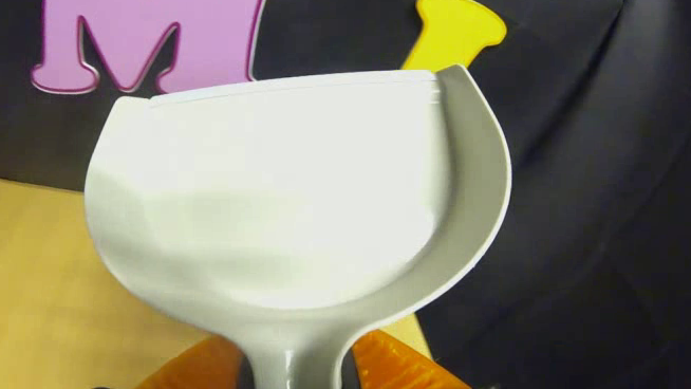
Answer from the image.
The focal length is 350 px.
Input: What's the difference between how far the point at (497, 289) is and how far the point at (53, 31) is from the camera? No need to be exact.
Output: 479 mm
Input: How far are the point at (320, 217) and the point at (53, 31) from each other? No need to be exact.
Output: 416 mm
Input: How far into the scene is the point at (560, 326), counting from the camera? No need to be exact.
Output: 634 mm
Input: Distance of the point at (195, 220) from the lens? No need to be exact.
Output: 164 mm
